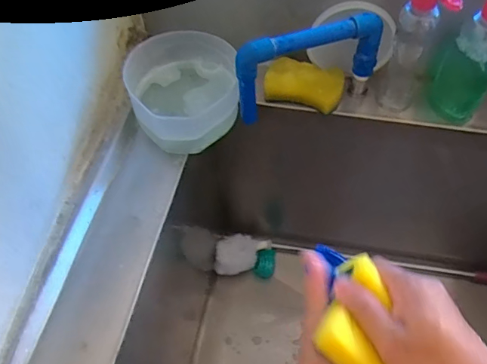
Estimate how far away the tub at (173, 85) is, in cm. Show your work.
Edge pixels: (180, 30), (180, 154)
Physical size ≈ 15.6 cm
Size in pixels = 154 − 30 = 124 px
Focal length ≈ 430 px
Depth = focal length × physical size / size in pixels = 430 × 15.6 / 124 = 54.1 cm
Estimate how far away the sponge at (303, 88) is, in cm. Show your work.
Edge pixels: (264, 76), (343, 94)
Physical size ≈ 10.8 cm
Size in pixels = √((343 − 264)² + (94 − 76)²) = 81 px
Depth = focal length × physical size / size in pixels = 430 × 10.8 / 81 = 57.3 cm
